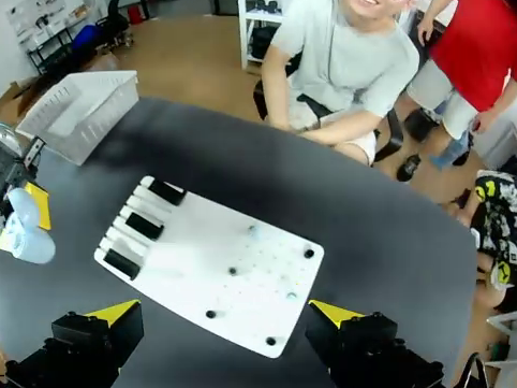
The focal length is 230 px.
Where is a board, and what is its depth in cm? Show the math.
Location: (213, 259)
Endpoints: (183, 317), (230, 209)
Apparent size = sqrt((230 - 183)^2 + (317 - 209)^2) = 118 px
Real size: about 15.9 cm
Depth = focal length * real size / apparent size = 230 * 15.9 / 118 = 31.0 cm
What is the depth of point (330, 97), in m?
0.666
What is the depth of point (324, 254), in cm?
29.2
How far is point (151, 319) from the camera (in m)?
0.270
